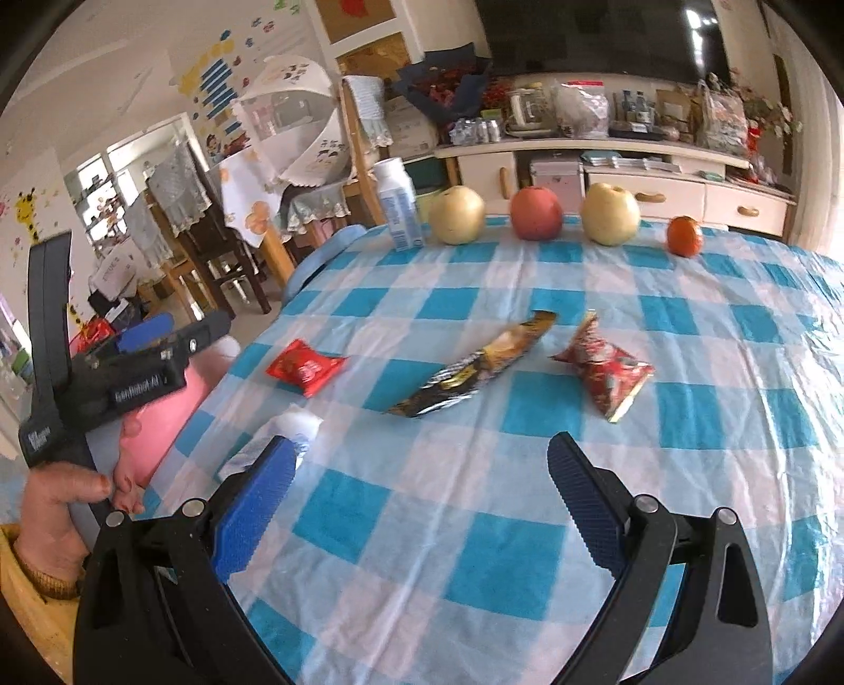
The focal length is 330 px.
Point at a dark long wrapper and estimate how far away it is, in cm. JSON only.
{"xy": [478, 372], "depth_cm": 24.1}
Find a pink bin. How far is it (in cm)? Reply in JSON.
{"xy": [164, 411], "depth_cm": 27.2}
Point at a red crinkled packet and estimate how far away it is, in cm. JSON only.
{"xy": [604, 372], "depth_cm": 19.4}
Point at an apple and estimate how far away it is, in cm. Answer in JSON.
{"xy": [537, 214], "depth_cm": 36.3}
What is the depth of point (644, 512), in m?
0.06
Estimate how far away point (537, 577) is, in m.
0.13
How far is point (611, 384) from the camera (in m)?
0.19
